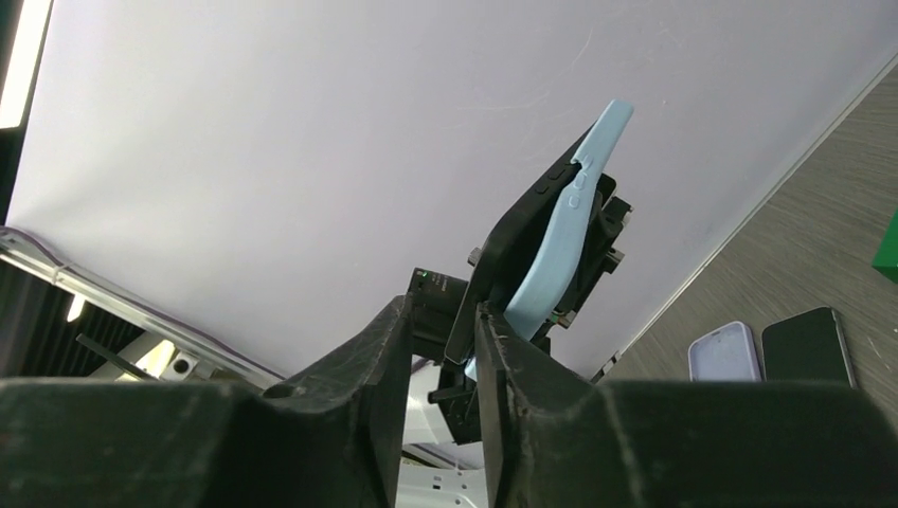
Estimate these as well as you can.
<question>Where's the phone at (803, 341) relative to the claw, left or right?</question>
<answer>Right, no doubt.</answer>
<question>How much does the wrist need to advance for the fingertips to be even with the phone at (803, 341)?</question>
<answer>13.0 cm or so.</answer>
